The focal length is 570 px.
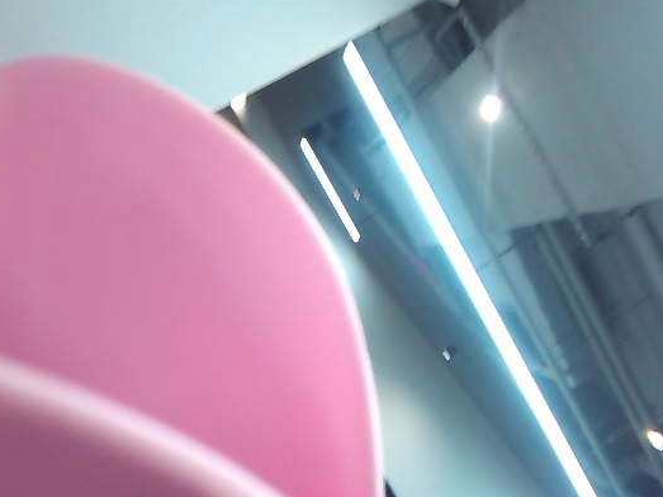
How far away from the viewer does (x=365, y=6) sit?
2.225 meters

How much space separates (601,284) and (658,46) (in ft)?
4.996

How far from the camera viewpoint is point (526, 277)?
3.436 metres

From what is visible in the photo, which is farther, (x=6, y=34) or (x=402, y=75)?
(x=402, y=75)

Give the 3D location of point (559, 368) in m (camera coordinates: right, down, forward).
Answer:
(1.363, 0.716, 3.416)

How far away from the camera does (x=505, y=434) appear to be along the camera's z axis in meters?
3.866

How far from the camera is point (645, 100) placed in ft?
6.489

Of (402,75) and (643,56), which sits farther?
(402,75)

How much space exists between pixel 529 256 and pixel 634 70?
1.589 m

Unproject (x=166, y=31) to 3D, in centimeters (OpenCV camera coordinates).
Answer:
(-58.3, -76.9, 208.1)

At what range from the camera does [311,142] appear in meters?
4.641

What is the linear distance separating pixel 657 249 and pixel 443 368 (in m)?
1.939

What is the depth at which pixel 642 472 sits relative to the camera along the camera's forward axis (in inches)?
130.43

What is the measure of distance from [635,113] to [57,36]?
2.014 meters

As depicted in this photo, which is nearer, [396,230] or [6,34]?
[6,34]

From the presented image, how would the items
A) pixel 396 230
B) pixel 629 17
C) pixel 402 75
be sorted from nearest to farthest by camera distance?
pixel 629 17, pixel 402 75, pixel 396 230

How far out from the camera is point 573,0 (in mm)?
2061

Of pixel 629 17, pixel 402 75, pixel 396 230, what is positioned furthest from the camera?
pixel 396 230

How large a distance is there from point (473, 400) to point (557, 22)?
8.739 ft

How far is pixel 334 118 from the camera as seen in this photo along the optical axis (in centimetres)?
460.9

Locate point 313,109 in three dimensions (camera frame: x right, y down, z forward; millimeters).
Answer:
(-141, -1105, 4626)

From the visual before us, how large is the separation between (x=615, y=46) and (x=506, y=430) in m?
2.697

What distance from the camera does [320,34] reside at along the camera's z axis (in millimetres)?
2214
